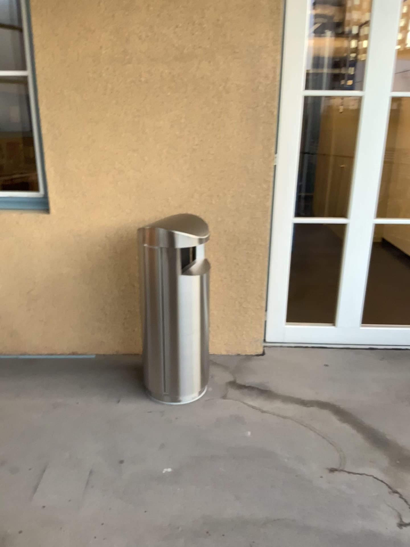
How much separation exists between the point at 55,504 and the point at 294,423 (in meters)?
1.25

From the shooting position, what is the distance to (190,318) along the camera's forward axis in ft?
8.30

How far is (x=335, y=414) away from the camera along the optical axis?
100 inches

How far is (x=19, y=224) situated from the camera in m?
2.95

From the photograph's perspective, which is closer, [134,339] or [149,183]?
[149,183]

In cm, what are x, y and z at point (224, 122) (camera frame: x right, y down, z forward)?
(12, -86, 272)

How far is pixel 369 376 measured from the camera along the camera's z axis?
2916mm

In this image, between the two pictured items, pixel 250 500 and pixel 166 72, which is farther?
pixel 166 72

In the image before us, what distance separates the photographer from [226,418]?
2504mm

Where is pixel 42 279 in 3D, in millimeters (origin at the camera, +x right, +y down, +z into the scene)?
(-1072, 82, 3041)

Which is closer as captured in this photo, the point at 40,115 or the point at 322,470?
the point at 322,470

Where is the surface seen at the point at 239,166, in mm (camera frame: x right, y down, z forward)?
(214, -615, 2797)

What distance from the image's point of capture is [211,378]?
2916mm

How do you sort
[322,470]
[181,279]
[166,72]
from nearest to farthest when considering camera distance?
[322,470] → [181,279] → [166,72]

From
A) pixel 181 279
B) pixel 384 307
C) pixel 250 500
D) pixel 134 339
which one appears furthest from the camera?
pixel 384 307

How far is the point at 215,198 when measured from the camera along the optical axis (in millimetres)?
2859

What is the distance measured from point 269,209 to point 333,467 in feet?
5.18

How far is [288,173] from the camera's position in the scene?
2973 mm

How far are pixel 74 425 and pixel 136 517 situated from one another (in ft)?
2.39

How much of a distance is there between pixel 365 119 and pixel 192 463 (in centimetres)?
225

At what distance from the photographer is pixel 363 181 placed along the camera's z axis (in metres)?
2.93

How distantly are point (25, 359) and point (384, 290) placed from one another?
3192mm

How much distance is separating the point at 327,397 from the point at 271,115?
5.66ft
